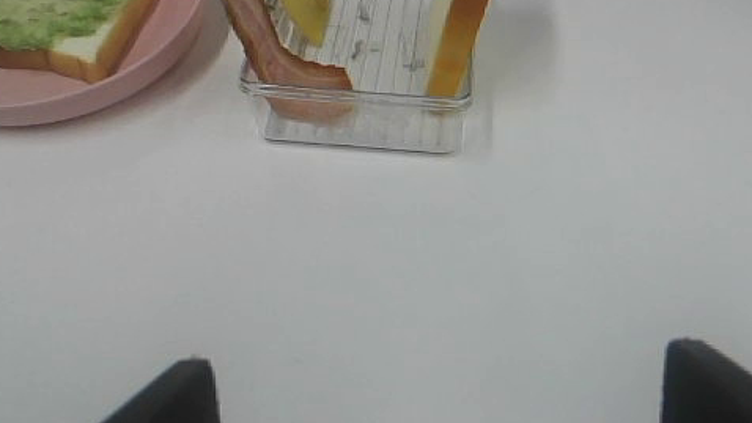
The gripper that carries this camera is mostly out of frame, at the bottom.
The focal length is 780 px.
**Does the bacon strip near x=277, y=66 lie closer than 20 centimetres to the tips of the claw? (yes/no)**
No.

